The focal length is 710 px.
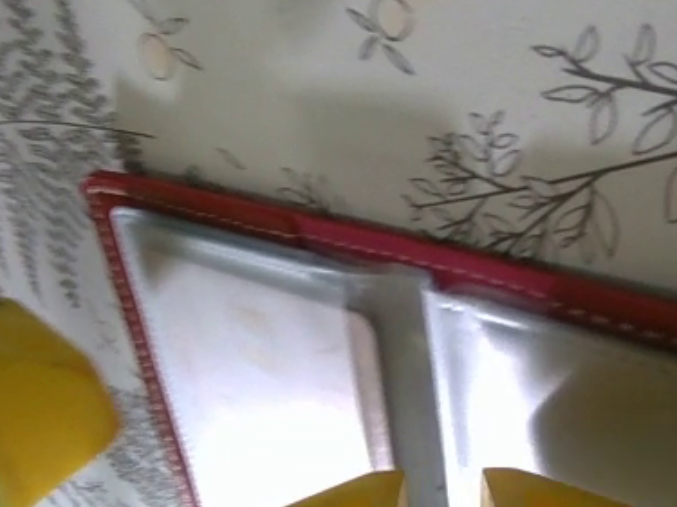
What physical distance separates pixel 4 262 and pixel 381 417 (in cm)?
15.4

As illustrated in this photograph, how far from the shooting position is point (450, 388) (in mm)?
96

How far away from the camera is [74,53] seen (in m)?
0.139

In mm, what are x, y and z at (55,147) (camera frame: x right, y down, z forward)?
(-61, -23, 162)

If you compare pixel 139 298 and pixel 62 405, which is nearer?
pixel 62 405

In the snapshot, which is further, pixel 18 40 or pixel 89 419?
pixel 18 40

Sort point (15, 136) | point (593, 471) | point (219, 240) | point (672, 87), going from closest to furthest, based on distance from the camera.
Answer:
point (672, 87) → point (593, 471) → point (219, 240) → point (15, 136)

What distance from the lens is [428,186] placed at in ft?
0.298

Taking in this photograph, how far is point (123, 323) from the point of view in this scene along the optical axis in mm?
177

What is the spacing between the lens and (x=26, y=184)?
0.182 meters

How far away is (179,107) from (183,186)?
1.5 centimetres

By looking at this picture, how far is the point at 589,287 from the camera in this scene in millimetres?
79

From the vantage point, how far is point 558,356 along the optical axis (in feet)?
0.267

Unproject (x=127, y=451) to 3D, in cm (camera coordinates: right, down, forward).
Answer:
(-6.1, 5.8, 21.7)

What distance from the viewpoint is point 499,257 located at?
0.087 meters

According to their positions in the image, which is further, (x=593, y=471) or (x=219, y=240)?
(x=219, y=240)

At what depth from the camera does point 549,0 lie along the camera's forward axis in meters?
0.069

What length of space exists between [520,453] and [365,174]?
1.71 inches

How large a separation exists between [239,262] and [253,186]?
0.042 feet

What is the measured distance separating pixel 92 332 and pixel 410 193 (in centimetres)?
12.6

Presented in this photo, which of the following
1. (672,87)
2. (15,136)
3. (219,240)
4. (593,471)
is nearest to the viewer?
(672,87)

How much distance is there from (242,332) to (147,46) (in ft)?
0.166

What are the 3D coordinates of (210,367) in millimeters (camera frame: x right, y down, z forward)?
(-23, 21, 134)
